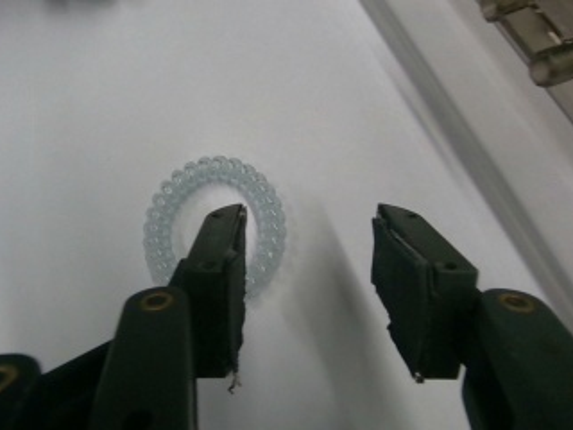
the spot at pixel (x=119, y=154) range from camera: 148 millimetres.
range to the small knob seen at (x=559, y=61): 102 millimetres.
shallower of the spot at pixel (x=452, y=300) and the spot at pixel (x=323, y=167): The spot at pixel (x=452, y=300).
